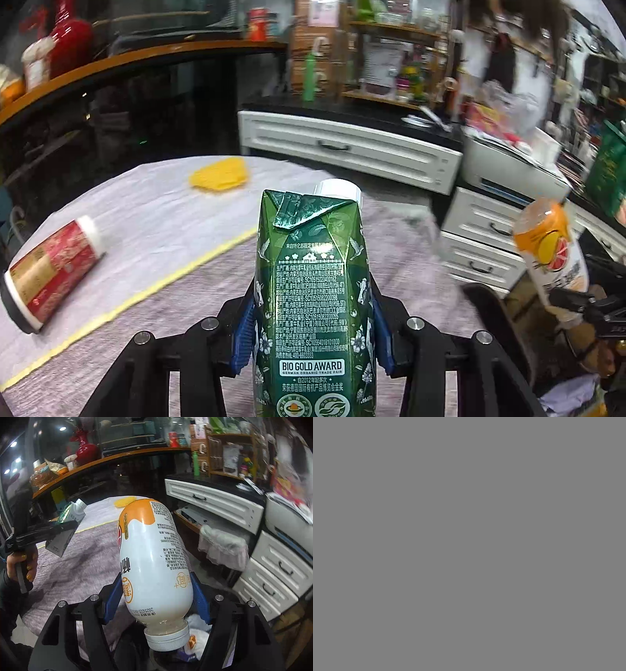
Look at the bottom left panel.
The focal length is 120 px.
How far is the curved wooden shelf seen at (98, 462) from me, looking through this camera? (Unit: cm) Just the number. 60.8
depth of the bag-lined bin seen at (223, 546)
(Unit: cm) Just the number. 63.0
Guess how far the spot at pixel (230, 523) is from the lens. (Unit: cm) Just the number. 69.5
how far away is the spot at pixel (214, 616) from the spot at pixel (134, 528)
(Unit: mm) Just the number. 98
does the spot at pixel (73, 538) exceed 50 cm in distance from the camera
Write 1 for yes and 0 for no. 0
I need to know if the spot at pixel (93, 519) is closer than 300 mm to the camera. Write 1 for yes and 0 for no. 0
